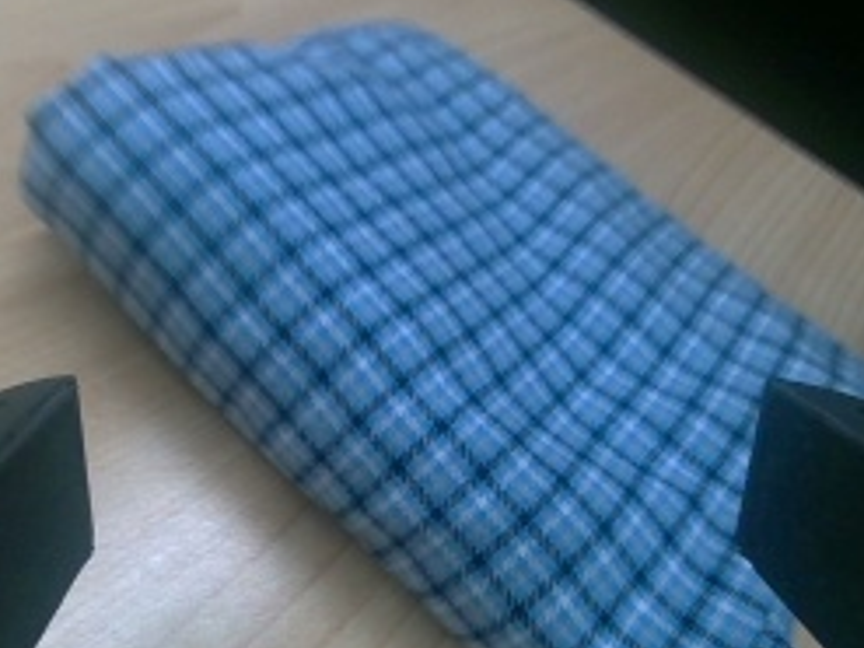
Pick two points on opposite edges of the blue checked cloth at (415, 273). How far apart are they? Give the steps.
Physical size ≈ 17.0 cm
Opposite edges: (176, 52), (785, 615)
Size in pixels = √((785 − 176)² + (615 − 52)²) = 829 px
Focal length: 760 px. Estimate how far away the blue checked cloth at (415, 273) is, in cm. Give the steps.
Depth = focal length × physical size ÷ size in pixels = 760 × 17.0 ÷ 829 = 15.6 cm
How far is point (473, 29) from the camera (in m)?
0.306
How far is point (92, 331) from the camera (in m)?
0.178
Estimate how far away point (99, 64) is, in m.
0.160
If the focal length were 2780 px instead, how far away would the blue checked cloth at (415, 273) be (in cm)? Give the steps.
Depth = focal length × physical size ÷ size in pixels = 2780 × 17.0 ÷ 829 = 57.0 cm
